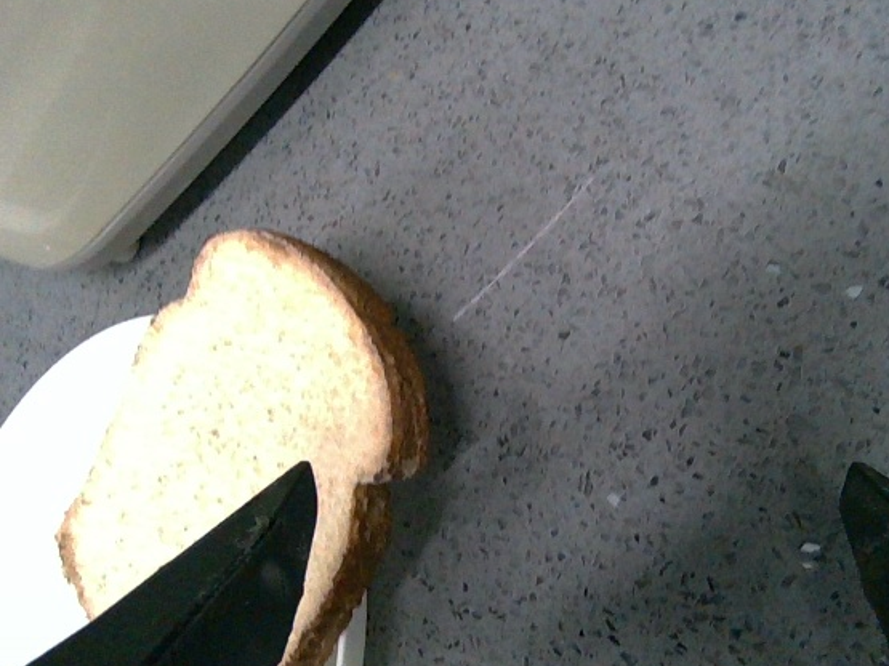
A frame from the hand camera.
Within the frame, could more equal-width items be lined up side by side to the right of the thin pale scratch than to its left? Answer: no
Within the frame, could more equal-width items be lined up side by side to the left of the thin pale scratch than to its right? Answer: yes
